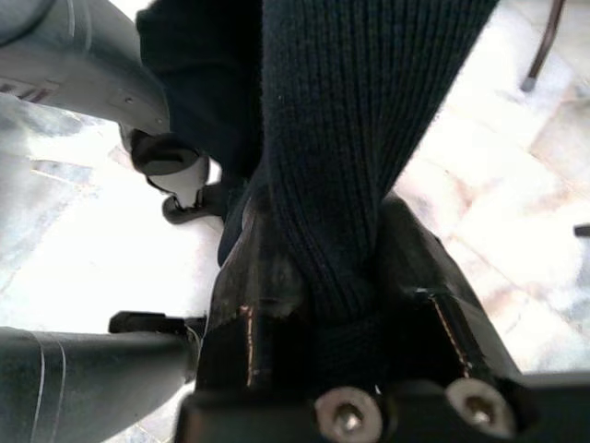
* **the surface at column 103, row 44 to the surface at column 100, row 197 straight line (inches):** 24.3
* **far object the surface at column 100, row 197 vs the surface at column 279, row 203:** surface at column 100, row 197
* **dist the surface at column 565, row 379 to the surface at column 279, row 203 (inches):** 2.2
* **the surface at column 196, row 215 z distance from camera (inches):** 29.5
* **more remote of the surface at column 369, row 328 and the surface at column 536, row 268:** surface at column 536, row 268
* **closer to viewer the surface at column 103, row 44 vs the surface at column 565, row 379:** surface at column 565, row 379
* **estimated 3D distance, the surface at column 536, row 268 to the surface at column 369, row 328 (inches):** 33.4
